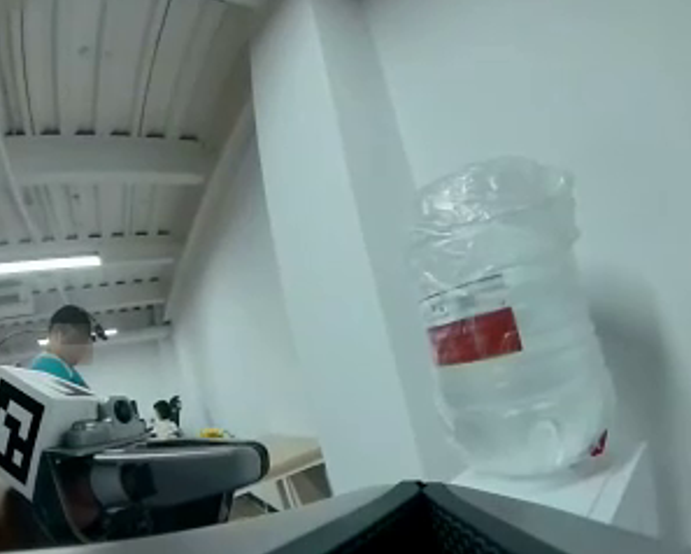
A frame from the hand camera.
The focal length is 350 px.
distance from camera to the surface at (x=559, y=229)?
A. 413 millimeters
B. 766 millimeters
A.
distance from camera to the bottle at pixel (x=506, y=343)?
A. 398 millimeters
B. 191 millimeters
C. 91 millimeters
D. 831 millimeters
A.
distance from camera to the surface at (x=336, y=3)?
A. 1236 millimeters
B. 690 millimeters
A.
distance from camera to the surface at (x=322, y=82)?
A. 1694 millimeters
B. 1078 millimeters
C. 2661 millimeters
B.
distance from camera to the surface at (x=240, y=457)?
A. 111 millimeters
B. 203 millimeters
B.
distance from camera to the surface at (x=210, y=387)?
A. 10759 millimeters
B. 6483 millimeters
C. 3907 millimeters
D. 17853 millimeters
C.
